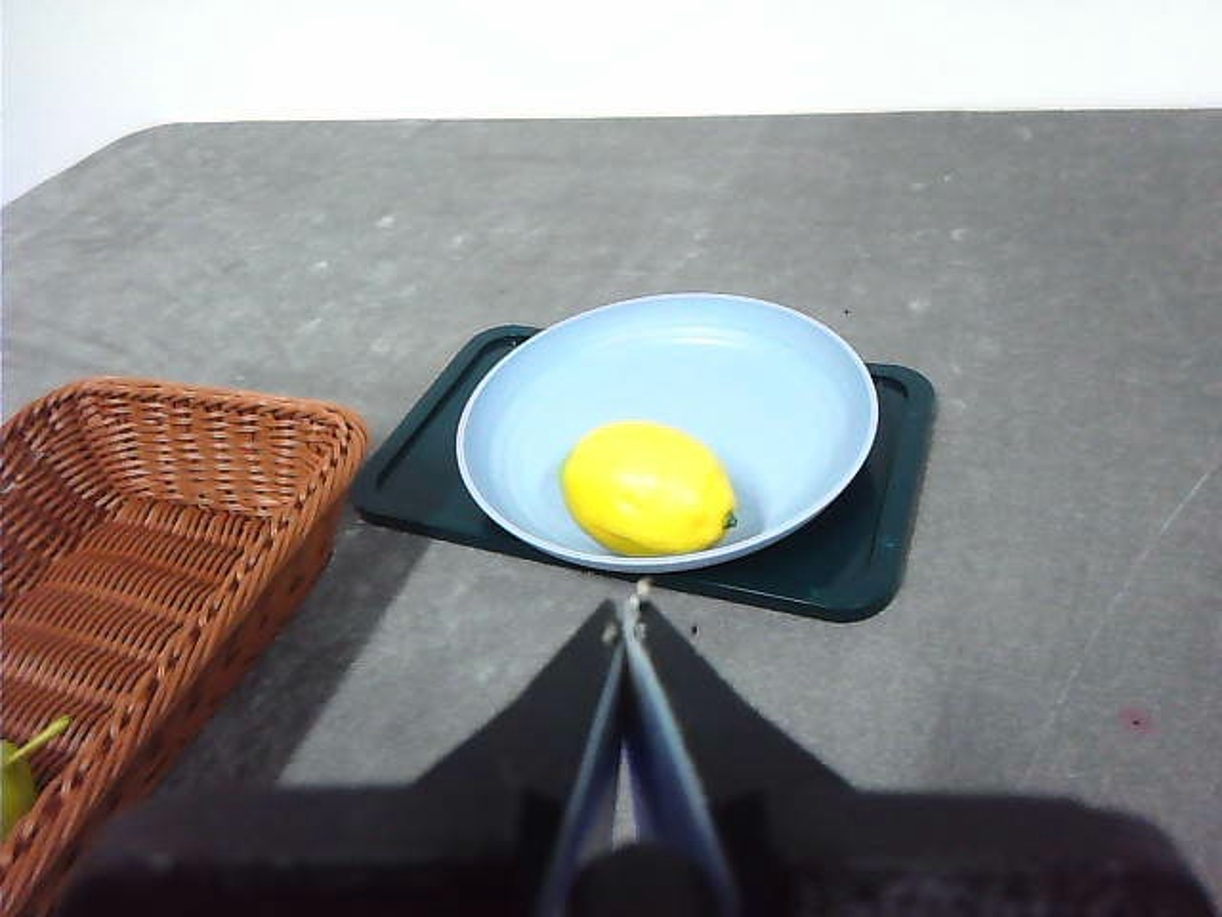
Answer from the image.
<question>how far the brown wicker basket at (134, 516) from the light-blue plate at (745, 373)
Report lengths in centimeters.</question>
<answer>Looks like 31.5 centimeters.</answer>
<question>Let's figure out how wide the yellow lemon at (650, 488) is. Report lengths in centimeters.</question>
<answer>Just about 7.0 centimeters.</answer>
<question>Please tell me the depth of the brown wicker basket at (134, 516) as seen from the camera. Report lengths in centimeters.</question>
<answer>I'd say 43.0 centimeters.</answer>
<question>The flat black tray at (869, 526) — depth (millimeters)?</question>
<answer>About 370 millimeters.</answer>
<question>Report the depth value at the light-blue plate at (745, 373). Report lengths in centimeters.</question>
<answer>It's 44.5 centimeters away.</answer>
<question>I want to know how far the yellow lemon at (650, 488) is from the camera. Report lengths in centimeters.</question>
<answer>33.7 centimeters, roughly.</answer>
